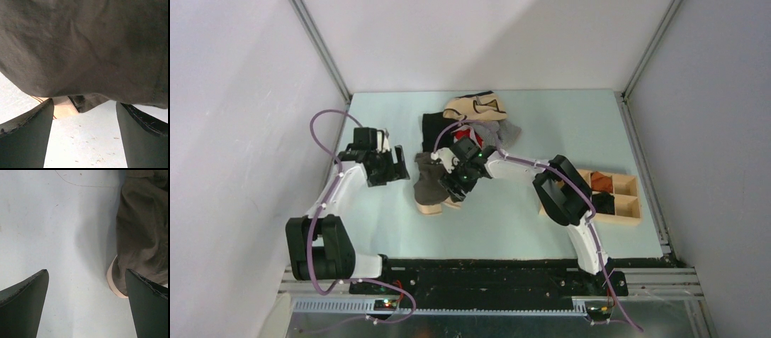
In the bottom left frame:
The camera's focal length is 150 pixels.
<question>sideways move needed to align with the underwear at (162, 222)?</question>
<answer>Roughly 10.3 centimetres right for the underwear at (162, 222).</answer>
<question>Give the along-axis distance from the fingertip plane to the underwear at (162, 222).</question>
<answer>It's 8.1 centimetres.</answer>
